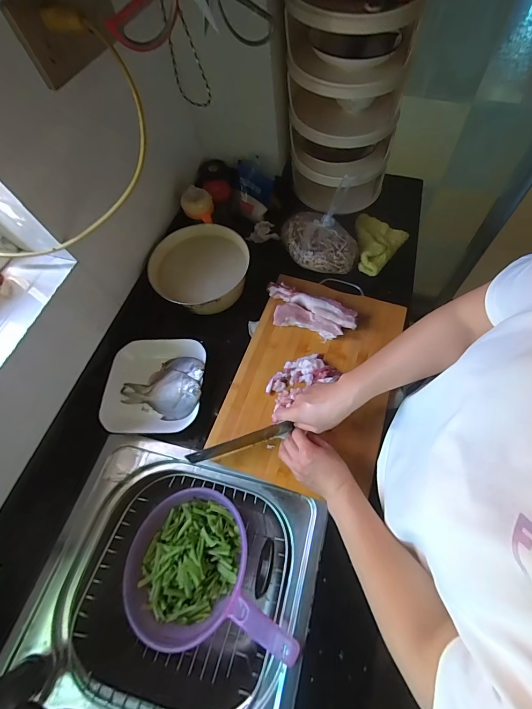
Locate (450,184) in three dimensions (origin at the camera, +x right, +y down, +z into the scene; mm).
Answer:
(623, -580, 1000)

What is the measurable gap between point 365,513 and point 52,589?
514 mm

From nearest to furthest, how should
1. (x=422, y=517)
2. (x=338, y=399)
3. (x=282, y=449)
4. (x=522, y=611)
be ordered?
(x=522, y=611), (x=422, y=517), (x=338, y=399), (x=282, y=449)

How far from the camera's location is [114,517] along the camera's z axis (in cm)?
68.6

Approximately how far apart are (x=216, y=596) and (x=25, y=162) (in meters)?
0.800

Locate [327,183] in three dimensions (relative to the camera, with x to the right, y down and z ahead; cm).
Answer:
(15.5, -42.5, 76.1)

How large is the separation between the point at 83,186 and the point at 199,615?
0.772 meters

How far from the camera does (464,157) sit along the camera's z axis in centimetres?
88.4

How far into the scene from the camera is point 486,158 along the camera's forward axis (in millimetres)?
876

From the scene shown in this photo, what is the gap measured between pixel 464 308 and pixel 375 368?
14.4 centimetres

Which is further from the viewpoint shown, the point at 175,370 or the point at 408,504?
the point at 175,370

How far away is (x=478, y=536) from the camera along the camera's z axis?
24.8cm

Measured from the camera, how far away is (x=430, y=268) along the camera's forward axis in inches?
57.51

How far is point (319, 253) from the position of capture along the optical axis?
728 millimetres

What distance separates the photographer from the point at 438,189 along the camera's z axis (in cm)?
103.4

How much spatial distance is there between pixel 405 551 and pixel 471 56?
3.131ft

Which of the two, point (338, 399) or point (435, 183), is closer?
point (338, 399)

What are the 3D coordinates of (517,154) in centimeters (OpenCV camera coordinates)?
(74.8, -59.9, 84.4)

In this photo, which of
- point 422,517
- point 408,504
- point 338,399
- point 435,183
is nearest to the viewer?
point 422,517

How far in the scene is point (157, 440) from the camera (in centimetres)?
67.5

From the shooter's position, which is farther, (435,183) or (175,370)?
(435,183)

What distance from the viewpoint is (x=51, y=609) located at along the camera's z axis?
2.056 ft

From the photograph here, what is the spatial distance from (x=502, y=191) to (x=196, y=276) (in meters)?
1.064
